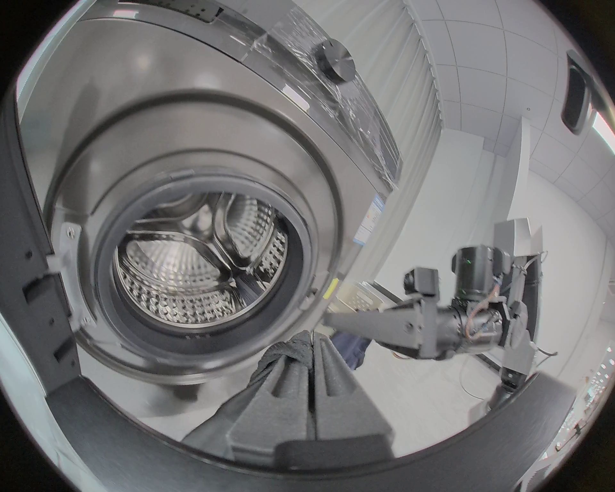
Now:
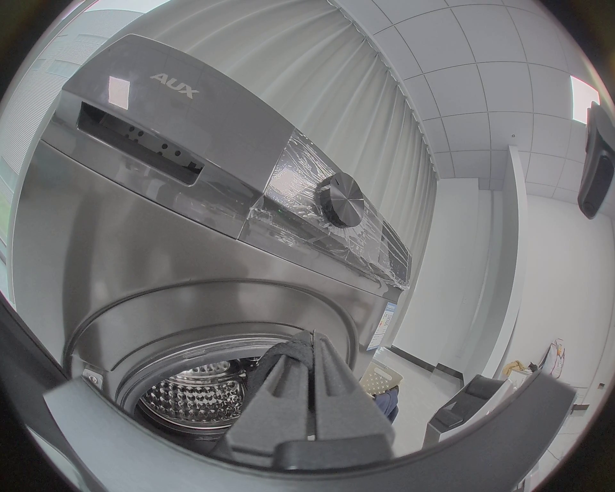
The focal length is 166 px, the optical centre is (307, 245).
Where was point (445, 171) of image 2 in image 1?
[452, 121]
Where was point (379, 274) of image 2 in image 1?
[368, 153]
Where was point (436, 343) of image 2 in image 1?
hidden
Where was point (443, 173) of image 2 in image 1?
[449, 123]
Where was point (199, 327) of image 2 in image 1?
[190, 148]
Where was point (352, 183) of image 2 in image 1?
[345, 51]
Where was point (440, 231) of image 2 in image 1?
[436, 178]
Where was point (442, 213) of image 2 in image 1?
[442, 160]
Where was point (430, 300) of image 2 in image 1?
[416, 242]
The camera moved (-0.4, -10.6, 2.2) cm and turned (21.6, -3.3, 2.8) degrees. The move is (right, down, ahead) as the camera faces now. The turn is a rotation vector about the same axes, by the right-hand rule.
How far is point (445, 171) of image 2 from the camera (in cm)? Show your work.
In image 1: (452, 121)
Lens distortion: too large to triangulate
Depth ≈ 200.4 cm
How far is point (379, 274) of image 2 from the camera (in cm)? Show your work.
In image 1: (368, 153)
Lens distortion: too large to triangulate
Depth ≈ 25.3 cm
